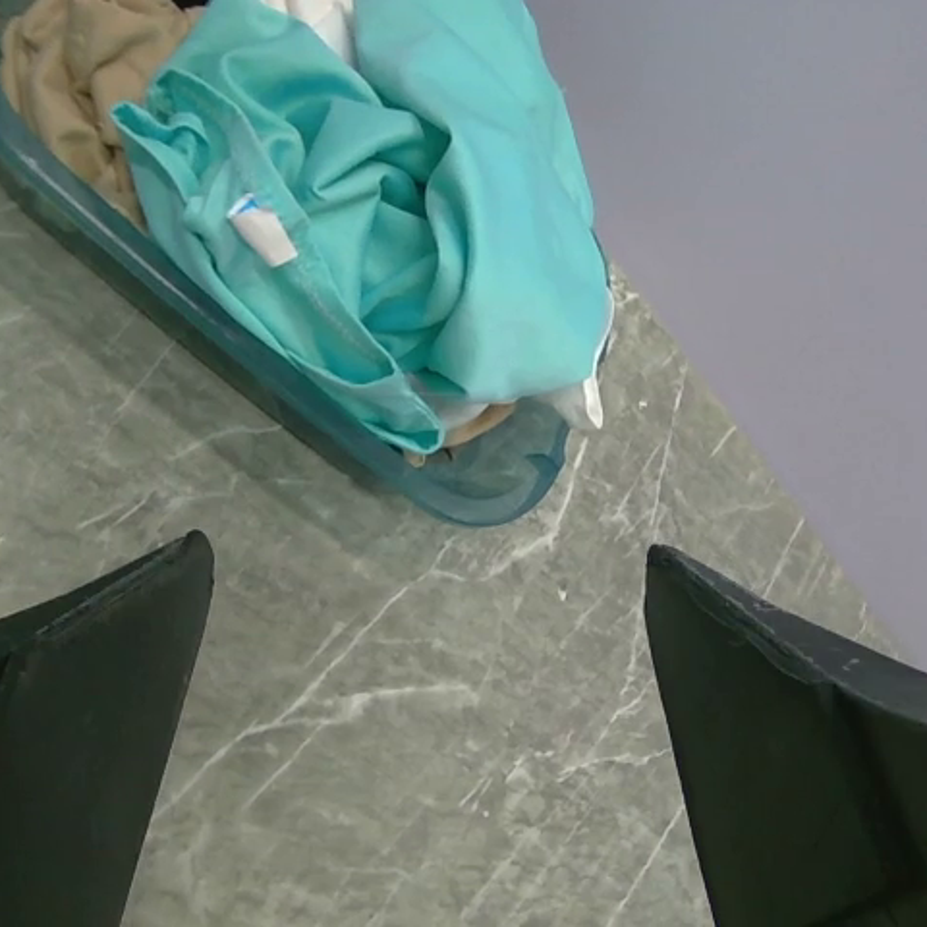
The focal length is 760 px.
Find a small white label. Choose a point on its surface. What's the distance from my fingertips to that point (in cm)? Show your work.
Where the fingertips would meet: pixel (424, 558), depth: about 14.9 cm
Small white label: pixel (257, 226), depth: about 28.4 cm
Forward = object depth - fingertip depth = 28.4 - 14.9 = 13.5 cm
Right of the fingertips: about -6.8 cm
Down from the fingertips: about -10.9 cm
Total distance = sqrt(forward^2 + right^2 + down^2) = sqrt(13.5^2 + (-6.8)^2 + (-10.9)^2) = 18.6 cm
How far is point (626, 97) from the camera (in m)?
0.557
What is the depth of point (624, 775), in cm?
56.2
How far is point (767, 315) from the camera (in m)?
0.646
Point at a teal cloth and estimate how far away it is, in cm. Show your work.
Pixel: (421, 174)
Edges: (315, 35), (442, 443)
Apparent size = sqrt((442 - 315)^2 + (443 - 35)^2) = 427 px
Real size: about 18.9 cm
Distance from the camera = focal length * real size / apparent size = 760 * 18.9 / 427 = 33.6 cm
